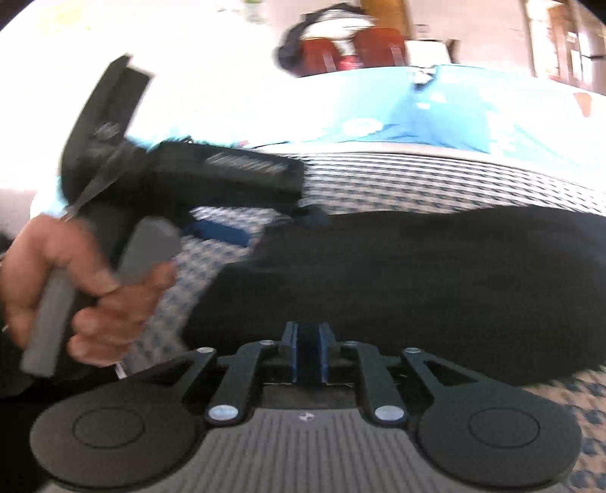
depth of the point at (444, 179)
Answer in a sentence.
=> The depth is 31.9 centimeters.
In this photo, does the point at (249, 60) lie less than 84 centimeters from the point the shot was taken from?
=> no
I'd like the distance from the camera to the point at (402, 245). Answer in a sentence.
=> The camera is 22.1 centimeters from the point at (402, 245).
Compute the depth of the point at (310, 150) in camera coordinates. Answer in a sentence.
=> The depth is 52.6 centimeters.
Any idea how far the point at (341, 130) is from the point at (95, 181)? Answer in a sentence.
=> It's about 52.2 centimeters.
